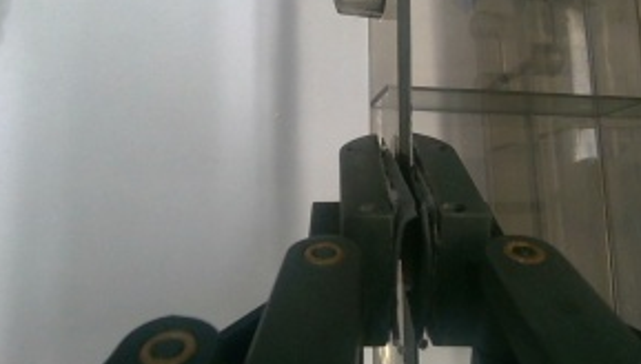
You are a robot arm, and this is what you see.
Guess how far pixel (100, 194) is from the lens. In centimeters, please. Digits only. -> 18.3
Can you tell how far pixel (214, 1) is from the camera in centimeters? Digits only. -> 19.4
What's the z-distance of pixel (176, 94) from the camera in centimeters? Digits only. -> 18.9
